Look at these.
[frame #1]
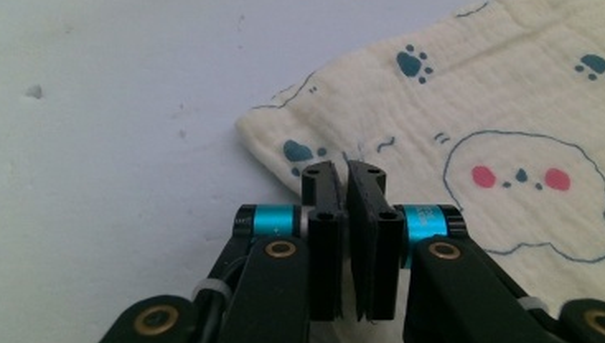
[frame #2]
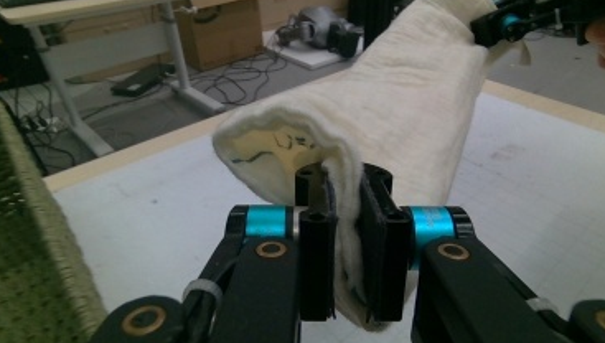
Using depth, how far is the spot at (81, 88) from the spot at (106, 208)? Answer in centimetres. around 228.8 cm
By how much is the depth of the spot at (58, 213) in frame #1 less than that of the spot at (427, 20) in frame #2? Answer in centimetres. 15.7 cm
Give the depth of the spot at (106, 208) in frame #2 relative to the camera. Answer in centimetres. around 38.3 cm
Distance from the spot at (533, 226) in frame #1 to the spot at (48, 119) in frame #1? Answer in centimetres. around 17.1 cm
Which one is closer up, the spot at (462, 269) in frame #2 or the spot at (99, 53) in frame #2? the spot at (462, 269) in frame #2
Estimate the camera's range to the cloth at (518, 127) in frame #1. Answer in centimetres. around 13.4 cm
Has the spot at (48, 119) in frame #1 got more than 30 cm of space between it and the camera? no
